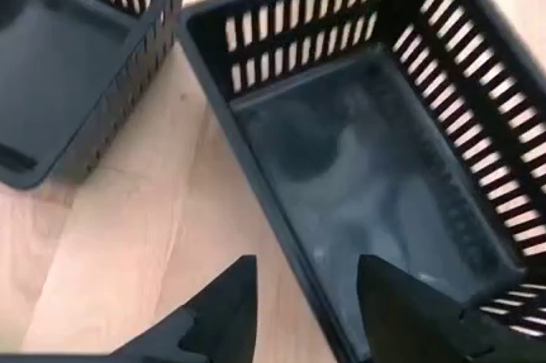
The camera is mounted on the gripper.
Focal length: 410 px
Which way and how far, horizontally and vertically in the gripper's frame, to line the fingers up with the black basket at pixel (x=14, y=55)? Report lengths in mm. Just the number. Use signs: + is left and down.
[128, -53]

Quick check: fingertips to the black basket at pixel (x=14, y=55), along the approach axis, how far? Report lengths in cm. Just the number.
10.5

